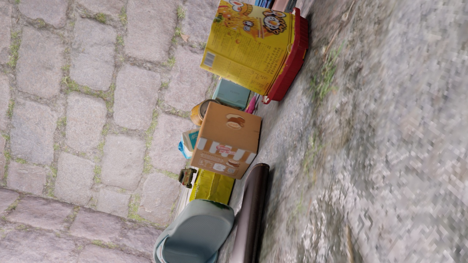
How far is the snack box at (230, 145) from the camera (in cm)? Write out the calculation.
Endpoints: (238, 109), (219, 174)
Actual size ≈ 11.4 cm
Size in pixels = √((238 − 219)² + (174 − 109)²) = 68 px
Focal length ≈ 340 px
Depth = focal length × actual size ÷ size in pixels = 340 × 11.4 ÷ 68 = 57.0 cm
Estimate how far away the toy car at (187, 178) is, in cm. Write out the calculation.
Endpoints: (191, 167), (185, 186)
Actual size ≈ 4.3 cm
Size in pixels = √((191 − 185)² + (186 − 167)²) = 20 px
Depth = focal length × actual size ÷ size in pixels = 340 × 4.3 ÷ 20 = 73.1 cm
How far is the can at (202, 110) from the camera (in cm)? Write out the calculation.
Endpoints: (214, 99), (193, 122)
Actual size ≈ 7.9 cm
Size in pixels = √((214 − 193)² + (122 − 99)²) = 31 px
Depth = focal length × actual size ÷ size in pixels = 340 × 7.9 ÷ 31 = 86.6 cm
